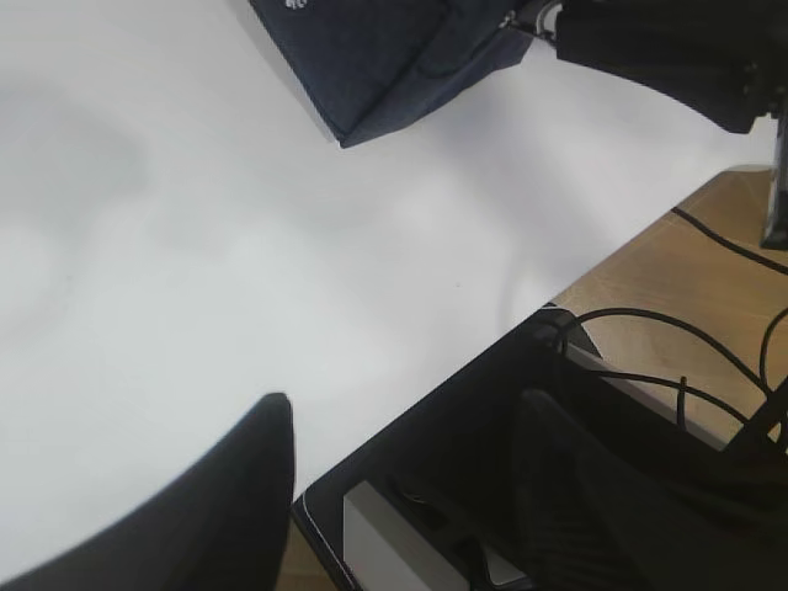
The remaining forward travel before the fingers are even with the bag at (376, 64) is 0.18 meters.
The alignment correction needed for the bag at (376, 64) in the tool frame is 0.01 meters to the left and 0.07 meters up.
